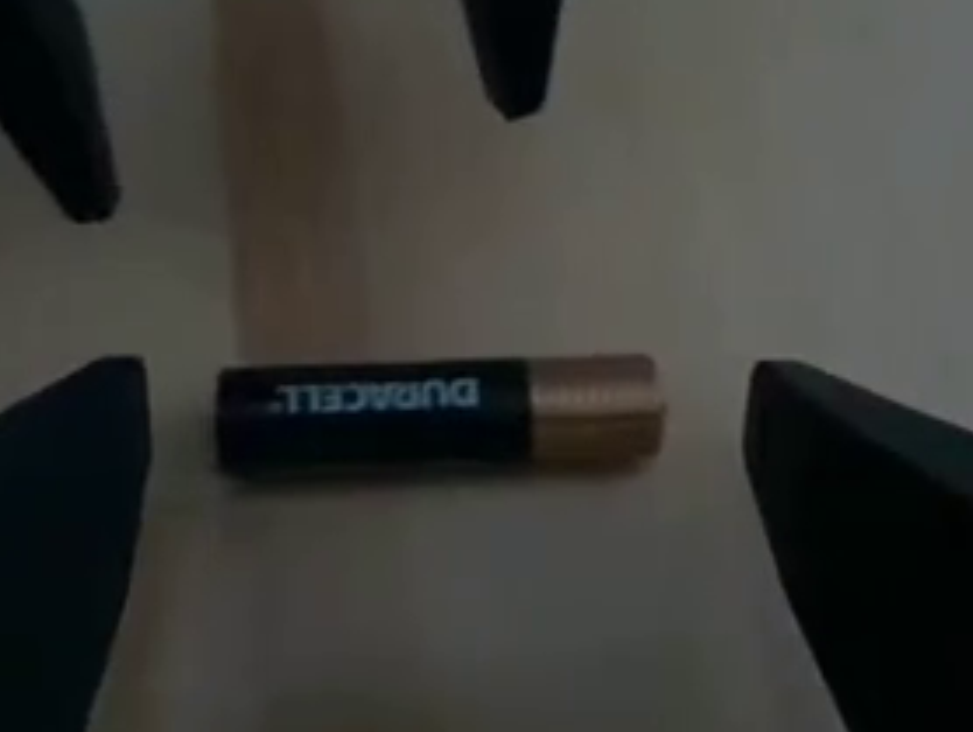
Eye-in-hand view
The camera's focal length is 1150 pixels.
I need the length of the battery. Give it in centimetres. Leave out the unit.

4.4

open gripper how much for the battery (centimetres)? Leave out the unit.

1.0

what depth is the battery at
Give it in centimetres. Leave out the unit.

11.2

